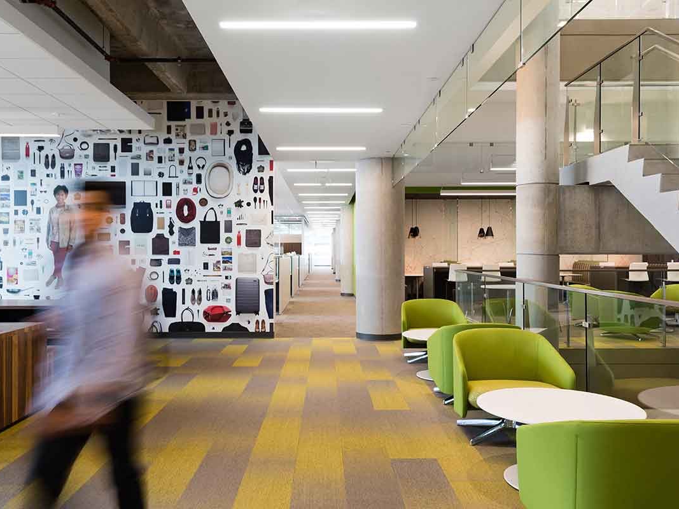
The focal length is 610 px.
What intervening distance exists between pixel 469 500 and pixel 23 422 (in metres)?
3.68

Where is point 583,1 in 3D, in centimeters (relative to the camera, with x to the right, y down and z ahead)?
(116, -120, 291)

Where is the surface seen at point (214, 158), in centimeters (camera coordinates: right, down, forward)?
(-195, -149, 939)

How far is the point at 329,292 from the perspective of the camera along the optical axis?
19.8 metres

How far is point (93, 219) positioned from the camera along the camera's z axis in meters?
2.64

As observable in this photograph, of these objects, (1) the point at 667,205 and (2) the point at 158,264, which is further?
(2) the point at 158,264

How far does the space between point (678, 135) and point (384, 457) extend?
4.72 meters

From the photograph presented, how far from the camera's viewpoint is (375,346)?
351 inches

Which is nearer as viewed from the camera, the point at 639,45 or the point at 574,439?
the point at 574,439

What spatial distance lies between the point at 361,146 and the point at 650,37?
3742 mm

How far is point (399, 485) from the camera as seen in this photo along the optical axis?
3676mm

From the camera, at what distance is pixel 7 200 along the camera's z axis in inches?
368

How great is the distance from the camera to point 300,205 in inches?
804

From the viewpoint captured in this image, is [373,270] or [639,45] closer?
[639,45]

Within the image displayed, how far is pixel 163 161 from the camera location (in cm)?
936

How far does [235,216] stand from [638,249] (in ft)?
18.5

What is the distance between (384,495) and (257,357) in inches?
178

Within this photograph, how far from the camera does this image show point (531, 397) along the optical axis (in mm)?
3859

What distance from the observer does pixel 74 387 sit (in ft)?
8.12

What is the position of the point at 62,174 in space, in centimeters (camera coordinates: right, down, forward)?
(-433, -126, 936)

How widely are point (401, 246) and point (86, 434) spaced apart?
7.55 m

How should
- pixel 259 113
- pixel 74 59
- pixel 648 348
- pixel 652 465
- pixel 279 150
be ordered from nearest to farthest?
pixel 652 465
pixel 648 348
pixel 74 59
pixel 259 113
pixel 279 150

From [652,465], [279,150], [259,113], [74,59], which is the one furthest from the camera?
[279,150]
